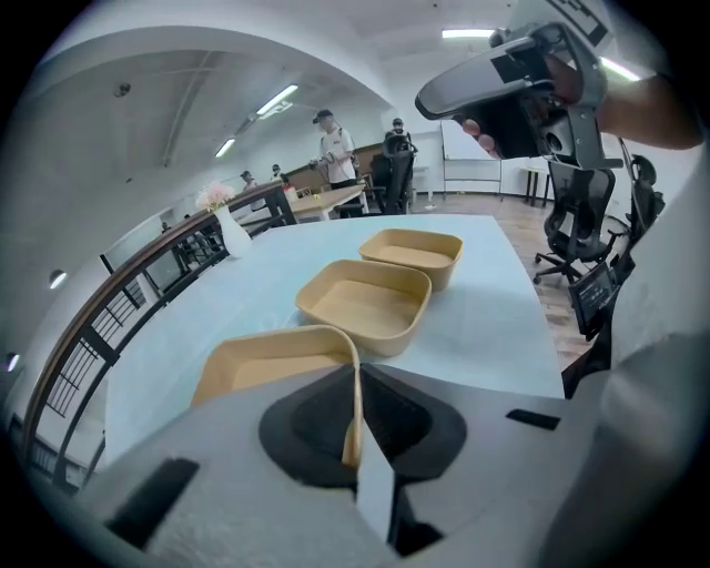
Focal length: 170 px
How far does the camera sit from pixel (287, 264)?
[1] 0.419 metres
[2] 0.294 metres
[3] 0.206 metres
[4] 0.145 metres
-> 1
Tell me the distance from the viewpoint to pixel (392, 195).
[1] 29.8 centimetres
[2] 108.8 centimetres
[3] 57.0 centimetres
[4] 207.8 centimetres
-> 2
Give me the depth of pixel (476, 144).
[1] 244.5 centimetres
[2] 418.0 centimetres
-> 1
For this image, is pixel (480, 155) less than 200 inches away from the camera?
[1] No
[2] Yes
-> 2
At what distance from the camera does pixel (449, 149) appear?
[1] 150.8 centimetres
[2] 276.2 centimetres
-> 2
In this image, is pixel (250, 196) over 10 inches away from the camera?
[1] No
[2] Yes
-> 2
